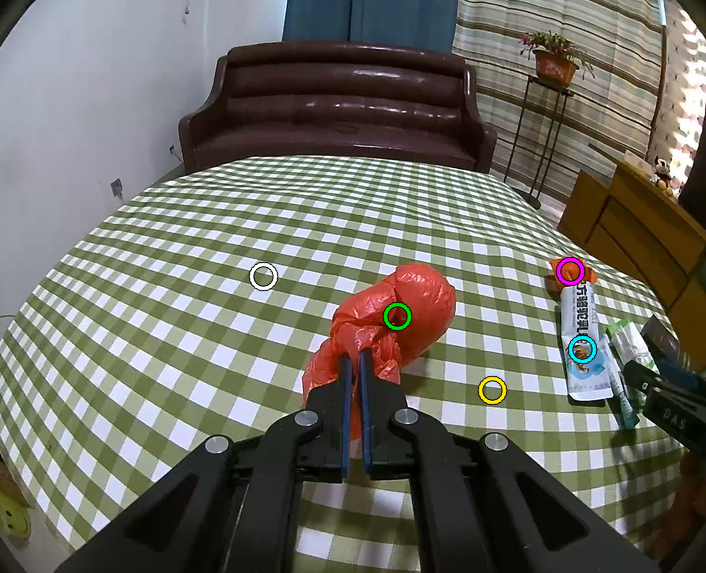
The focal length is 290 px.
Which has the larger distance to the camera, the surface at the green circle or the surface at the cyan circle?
the surface at the cyan circle
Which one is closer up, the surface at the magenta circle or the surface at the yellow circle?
the surface at the yellow circle
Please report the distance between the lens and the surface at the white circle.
219 mm
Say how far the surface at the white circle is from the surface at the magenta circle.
266 mm
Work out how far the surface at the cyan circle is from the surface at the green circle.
159 mm
